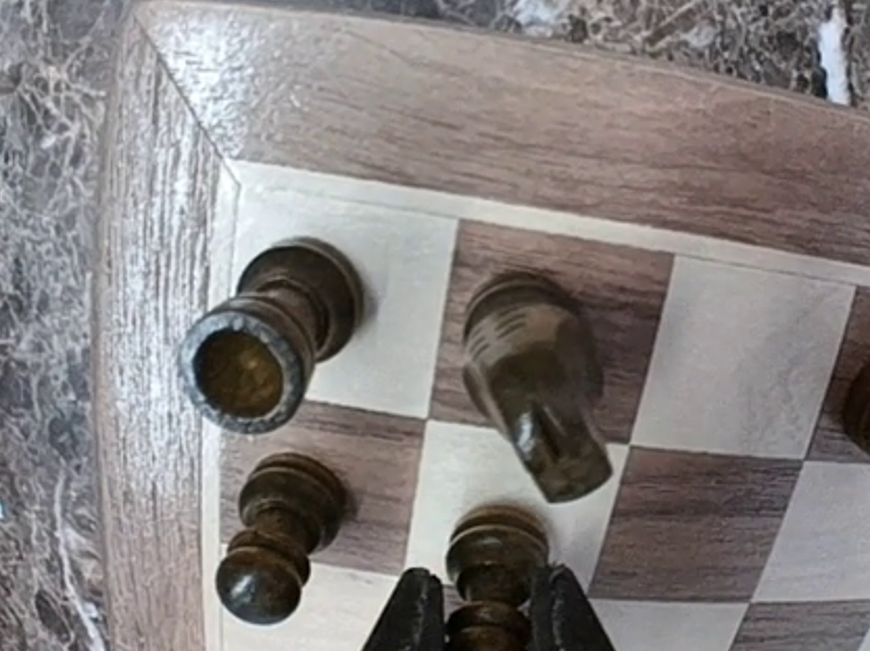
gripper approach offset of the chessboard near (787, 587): 1.0 cm
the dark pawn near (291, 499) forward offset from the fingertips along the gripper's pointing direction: 0.6 cm
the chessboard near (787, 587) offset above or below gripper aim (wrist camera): 1.6 cm down
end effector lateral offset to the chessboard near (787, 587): 5.4 cm right
